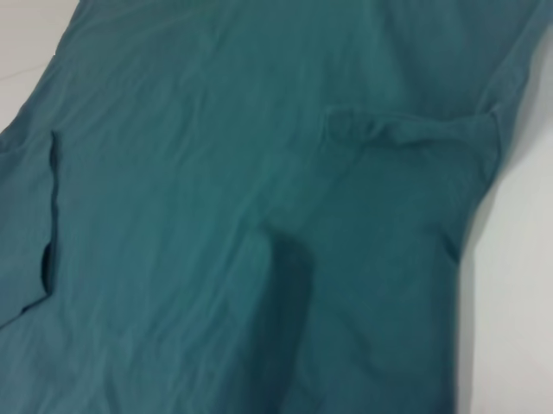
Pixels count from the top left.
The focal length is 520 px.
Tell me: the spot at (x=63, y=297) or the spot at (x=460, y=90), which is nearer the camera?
the spot at (x=460, y=90)
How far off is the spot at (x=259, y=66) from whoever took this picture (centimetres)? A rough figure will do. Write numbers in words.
thirty-nine centimetres
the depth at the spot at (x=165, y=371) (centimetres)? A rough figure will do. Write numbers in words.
thirty-one centimetres
